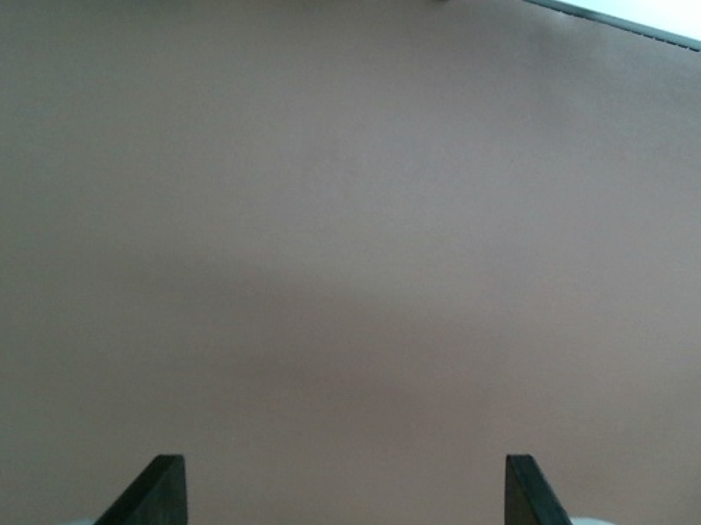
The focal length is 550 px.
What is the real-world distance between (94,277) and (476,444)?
16.62 inches

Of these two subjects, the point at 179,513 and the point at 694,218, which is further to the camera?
the point at 694,218

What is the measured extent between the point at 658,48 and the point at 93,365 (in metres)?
0.66

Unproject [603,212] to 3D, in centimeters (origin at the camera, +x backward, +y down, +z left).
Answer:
(-54.0, -5.1, -25.8)

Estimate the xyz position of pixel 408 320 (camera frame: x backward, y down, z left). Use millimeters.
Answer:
(-549, 59, -59)

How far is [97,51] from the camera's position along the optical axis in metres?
0.55

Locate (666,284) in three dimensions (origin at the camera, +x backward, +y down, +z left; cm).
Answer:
(-53.9, 2.2, -32.5)

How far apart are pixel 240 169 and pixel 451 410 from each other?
32.4 cm

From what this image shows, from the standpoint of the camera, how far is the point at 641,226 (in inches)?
21.22

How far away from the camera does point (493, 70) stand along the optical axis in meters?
0.54

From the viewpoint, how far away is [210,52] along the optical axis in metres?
0.55

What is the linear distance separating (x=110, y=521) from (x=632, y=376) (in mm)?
548

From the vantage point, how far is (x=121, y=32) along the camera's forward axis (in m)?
0.55

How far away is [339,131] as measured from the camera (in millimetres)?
546

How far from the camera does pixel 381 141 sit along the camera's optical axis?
54.5cm

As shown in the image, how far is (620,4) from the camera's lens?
1.812 feet

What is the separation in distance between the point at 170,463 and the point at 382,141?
1.458 feet

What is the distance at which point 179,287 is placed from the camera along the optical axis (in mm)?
555

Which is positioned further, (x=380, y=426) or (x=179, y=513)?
(x=380, y=426)

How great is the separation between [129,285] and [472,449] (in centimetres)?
38.5

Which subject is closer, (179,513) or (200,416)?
(179,513)
